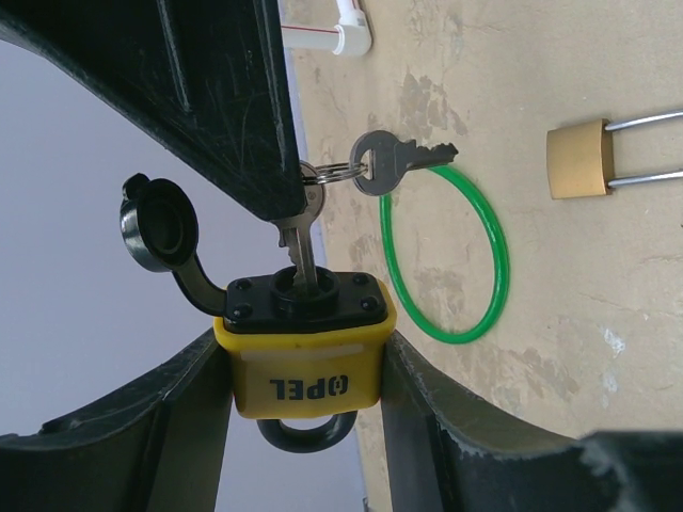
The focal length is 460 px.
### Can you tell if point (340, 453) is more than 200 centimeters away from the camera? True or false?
false

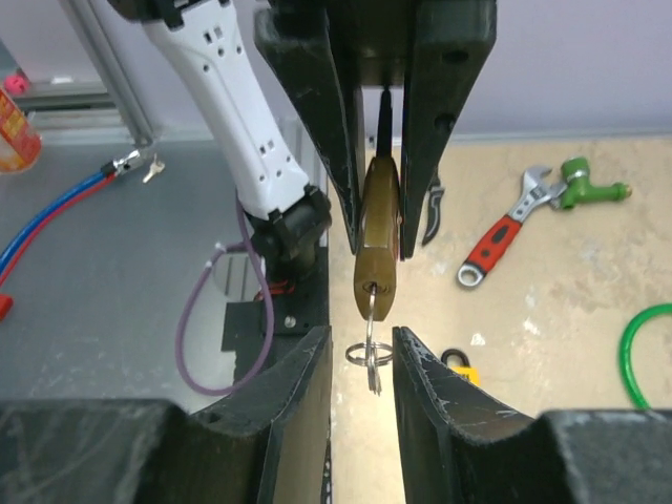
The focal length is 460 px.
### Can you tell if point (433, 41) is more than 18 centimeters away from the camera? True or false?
false

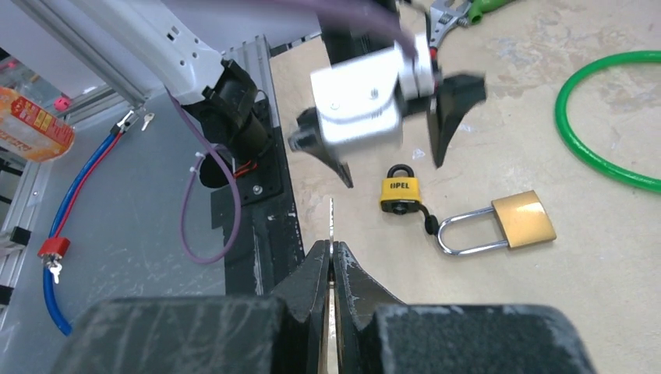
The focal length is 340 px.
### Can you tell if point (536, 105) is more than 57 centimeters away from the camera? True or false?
false

